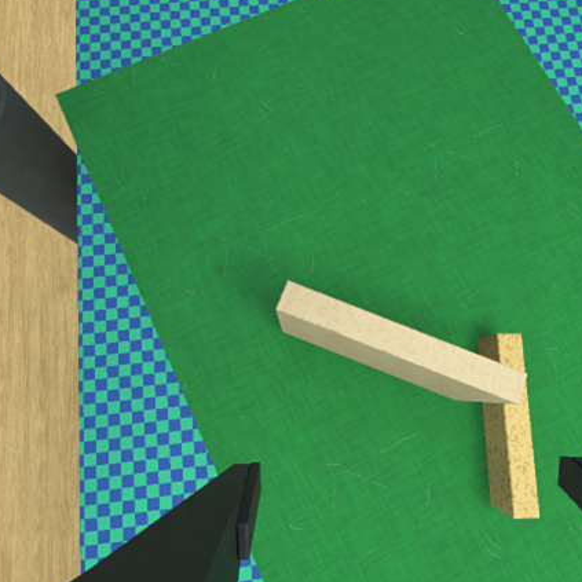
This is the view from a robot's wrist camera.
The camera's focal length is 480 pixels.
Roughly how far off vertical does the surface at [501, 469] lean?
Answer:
0°
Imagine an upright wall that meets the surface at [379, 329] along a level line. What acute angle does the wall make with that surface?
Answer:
90°
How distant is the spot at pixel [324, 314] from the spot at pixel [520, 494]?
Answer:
20 cm
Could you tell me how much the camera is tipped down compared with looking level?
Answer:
78°
